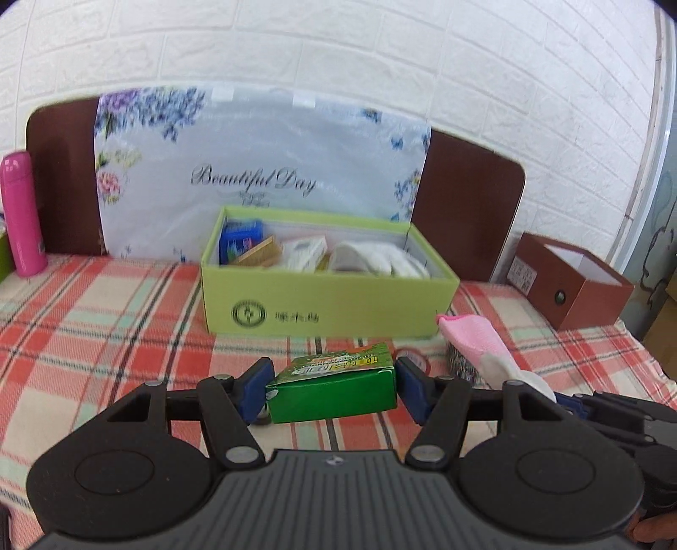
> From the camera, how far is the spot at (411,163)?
16.7 inches
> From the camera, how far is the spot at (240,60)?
12.8 inches
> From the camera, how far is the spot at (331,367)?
5.5 inches
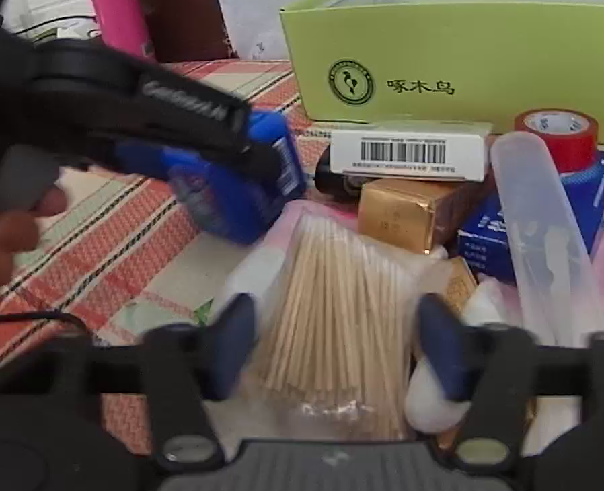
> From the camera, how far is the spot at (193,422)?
2.7 inches
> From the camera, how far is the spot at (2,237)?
6.8 inches
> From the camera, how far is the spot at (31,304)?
10.4 inches
